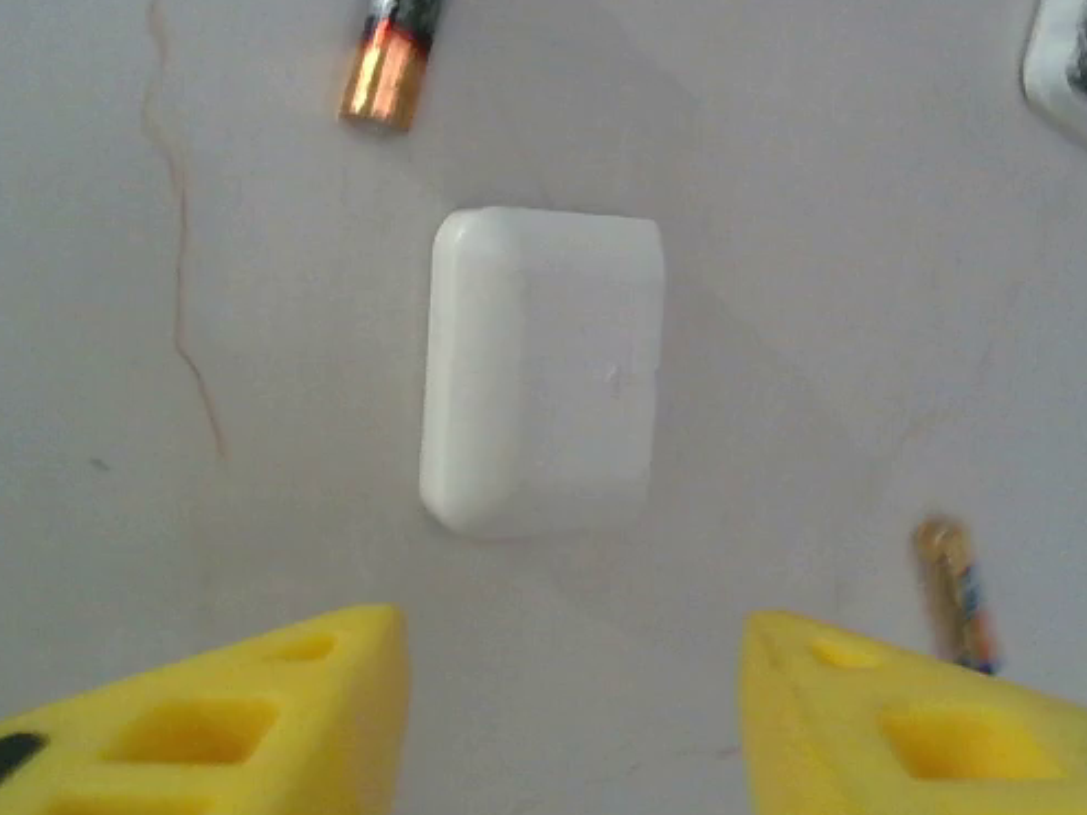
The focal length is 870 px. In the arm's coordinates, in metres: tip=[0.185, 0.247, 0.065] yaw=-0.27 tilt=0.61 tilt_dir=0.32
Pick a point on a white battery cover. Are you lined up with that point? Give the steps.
White battery cover: at (541, 370)
Spot straight below the gripper: (407, 504)
Offset right in the image ≈ 0.024 m
Offset up in the image ≈ 0.020 m
Image right, in the arm's axes = (cos(yaw), sin(yaw)) = (cos(-0.27), sin(-0.27)) = (0.964, -0.267)
Image up, in the arm's axes = (-sin(yaw), cos(yaw)) = (0.267, 0.964)
Move = offset right × image right + offset up × image up = 0.024 × (0.964, -0.267) + 0.020 × (0.267, 0.964) = (0.028, 0.013) m
Target = tip + move = (0.185, 0.247) + (0.028, 0.013) = (0.213, 0.260) m
Distance to move = √(0.028² + 0.013²) = 0.031 m
Lined up (within 0.02 m)? 0.031 ≥ 0.02, so no
